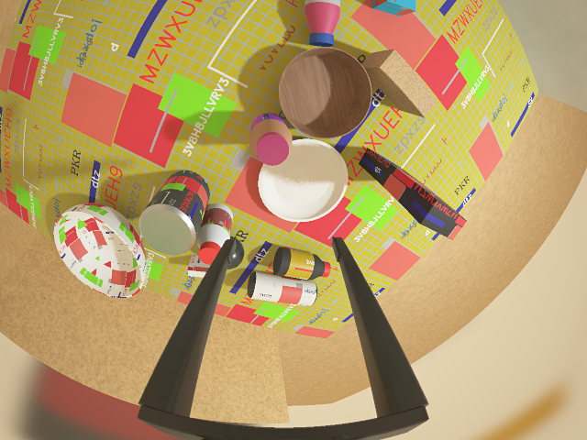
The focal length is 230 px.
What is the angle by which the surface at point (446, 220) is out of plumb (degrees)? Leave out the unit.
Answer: 90
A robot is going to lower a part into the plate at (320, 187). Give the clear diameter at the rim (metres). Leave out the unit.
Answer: 0.126
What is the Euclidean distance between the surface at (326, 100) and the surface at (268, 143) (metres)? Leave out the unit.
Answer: 0.142
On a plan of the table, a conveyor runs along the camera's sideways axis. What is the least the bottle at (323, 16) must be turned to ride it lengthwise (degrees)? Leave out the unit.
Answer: 88
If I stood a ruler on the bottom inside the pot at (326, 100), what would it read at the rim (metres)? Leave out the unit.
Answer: 0.042
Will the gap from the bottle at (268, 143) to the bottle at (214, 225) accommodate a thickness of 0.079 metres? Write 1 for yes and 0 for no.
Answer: 1
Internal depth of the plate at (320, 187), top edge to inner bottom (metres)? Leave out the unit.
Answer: 0.015
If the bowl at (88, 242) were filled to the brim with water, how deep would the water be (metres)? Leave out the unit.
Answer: 0.075
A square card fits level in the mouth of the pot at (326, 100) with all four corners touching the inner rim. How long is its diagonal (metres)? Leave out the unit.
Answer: 0.112
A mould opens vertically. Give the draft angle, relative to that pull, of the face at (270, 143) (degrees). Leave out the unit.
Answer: 90
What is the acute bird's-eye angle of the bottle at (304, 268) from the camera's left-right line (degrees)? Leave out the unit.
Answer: 22
